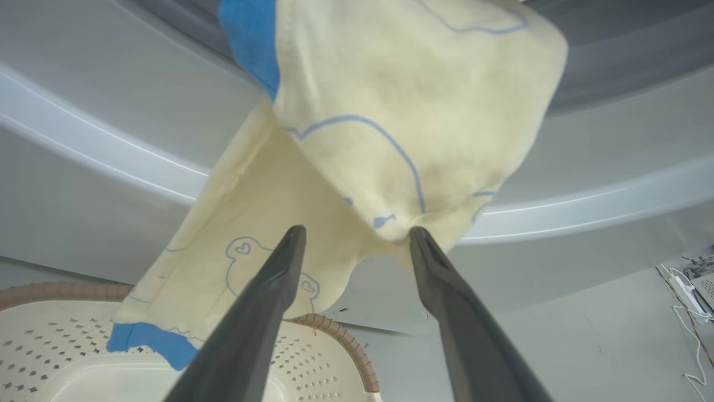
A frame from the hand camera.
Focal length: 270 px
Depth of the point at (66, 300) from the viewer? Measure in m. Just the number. 0.165
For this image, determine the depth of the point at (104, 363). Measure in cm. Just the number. 24.8
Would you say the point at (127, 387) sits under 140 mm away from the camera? No
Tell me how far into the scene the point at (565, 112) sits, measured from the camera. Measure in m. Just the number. 0.129
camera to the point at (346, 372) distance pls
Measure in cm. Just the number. 21.6
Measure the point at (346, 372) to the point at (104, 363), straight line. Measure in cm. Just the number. 23.9
